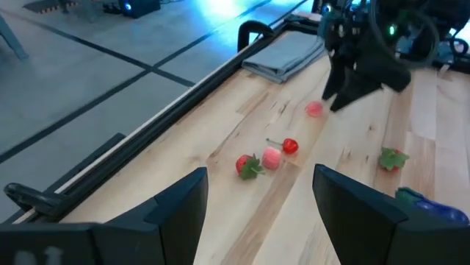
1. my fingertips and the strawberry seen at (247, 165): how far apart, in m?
0.218 metres from the fingertips.
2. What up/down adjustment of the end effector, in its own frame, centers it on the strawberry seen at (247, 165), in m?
Move the gripper 0.095 metres down.
